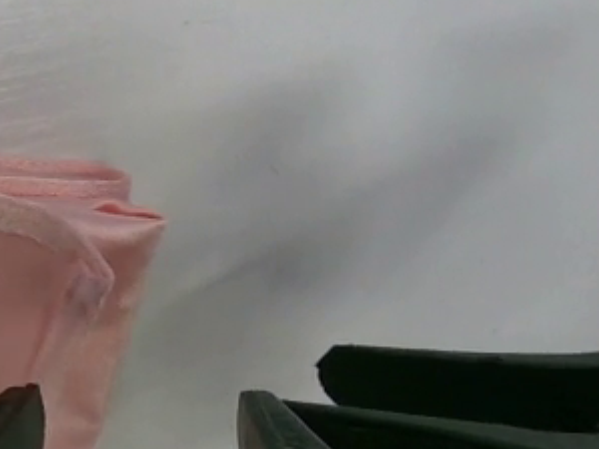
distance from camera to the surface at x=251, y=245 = 24.6 cm
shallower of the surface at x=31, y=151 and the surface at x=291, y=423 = the surface at x=291, y=423
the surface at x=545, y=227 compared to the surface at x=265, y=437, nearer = the surface at x=265, y=437
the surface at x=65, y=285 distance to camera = 16.5 cm
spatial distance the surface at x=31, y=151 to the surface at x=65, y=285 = 3.8 cm
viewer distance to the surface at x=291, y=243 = 26.0 cm
